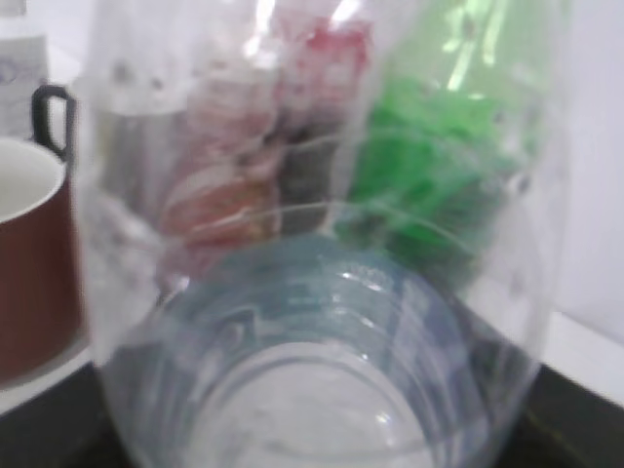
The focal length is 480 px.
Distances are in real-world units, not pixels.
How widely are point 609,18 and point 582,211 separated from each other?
0.370ft

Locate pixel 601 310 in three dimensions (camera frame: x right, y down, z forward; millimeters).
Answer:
(186, 61, 314)

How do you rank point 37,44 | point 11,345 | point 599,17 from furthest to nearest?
point 37,44
point 599,17
point 11,345

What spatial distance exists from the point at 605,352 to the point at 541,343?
0.042 m

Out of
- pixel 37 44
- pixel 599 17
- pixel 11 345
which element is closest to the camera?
pixel 11 345

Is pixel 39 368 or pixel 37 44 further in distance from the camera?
pixel 37 44

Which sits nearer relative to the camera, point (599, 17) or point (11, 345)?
point (11, 345)

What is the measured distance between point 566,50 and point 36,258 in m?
0.297

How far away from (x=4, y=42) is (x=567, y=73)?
0.377 metres

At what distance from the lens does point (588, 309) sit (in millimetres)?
318

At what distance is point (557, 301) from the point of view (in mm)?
328

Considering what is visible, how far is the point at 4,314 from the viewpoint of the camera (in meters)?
0.194

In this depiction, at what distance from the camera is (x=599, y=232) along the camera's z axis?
301 mm

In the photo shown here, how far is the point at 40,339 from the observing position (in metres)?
0.215

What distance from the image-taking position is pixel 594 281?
31.1cm

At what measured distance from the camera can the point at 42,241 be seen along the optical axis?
0.654ft

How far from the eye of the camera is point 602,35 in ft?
0.878

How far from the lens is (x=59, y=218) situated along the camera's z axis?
0.688 ft

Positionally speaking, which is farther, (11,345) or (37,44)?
(37,44)

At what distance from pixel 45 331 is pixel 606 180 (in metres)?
0.313

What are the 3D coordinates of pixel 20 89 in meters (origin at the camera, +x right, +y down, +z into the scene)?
(-0.219, -0.095, 0.360)

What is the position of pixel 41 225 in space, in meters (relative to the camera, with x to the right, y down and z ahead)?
(-0.111, 0.004, 0.197)
